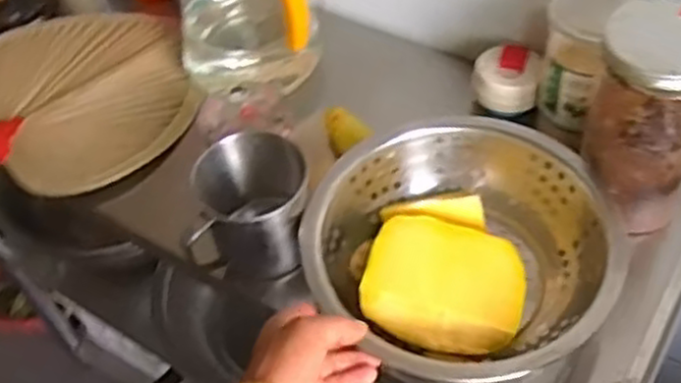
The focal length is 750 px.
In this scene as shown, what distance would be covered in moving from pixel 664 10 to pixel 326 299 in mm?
359

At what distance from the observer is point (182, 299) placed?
1103mm

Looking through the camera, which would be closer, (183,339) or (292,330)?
(292,330)

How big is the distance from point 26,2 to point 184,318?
486 millimetres

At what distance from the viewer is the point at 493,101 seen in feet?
2.60

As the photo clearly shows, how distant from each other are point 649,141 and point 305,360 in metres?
0.34

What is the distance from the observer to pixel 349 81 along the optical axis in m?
0.87

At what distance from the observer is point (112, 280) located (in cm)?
118.1

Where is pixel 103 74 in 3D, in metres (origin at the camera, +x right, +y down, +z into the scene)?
(-0.283, -0.140, 0.909)

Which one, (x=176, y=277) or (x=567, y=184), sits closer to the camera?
(x=567, y=184)

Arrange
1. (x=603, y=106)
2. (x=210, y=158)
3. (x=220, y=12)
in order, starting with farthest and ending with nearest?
(x=220, y=12)
(x=210, y=158)
(x=603, y=106)

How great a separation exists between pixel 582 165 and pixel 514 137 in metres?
0.07

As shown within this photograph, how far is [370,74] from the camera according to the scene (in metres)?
0.87

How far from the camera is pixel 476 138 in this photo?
28.28 inches

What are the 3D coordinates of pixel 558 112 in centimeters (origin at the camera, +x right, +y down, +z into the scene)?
(21.4, -7.8, 73.5)

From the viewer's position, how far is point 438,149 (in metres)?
0.72

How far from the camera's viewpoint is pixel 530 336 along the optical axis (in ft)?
2.09

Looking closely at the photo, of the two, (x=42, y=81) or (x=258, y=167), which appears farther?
(x=42, y=81)

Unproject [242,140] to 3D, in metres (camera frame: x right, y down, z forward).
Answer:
(-0.090, -0.046, 0.696)

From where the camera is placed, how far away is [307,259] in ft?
2.06

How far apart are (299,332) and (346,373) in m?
0.08

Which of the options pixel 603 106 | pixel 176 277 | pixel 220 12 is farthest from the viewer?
pixel 176 277

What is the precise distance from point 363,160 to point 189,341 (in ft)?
1.84
